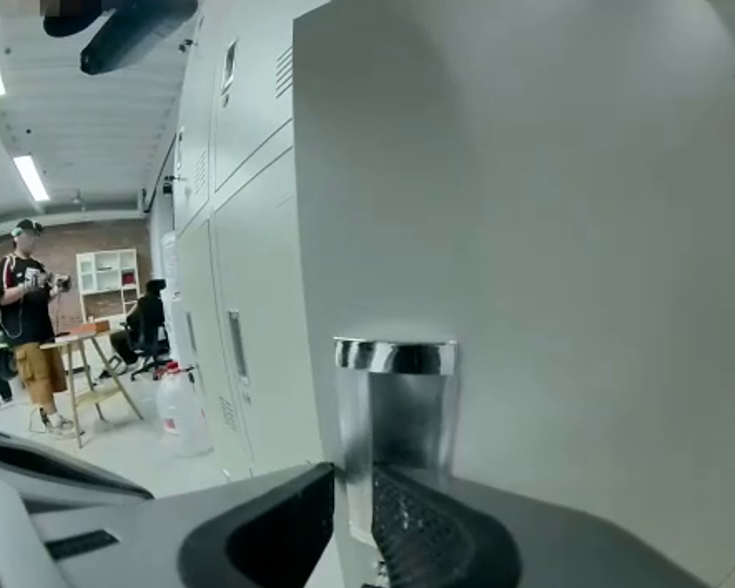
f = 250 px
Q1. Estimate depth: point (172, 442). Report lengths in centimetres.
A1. About 96.3 cm.

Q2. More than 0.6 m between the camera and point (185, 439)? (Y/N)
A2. Y.

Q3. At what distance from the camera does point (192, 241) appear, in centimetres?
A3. Estimated at 42.5 cm.

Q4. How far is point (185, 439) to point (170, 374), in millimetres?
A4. Close to 356 mm.

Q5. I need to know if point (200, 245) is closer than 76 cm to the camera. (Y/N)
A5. Y.

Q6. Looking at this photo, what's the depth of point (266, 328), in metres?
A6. The depth is 0.257 m.

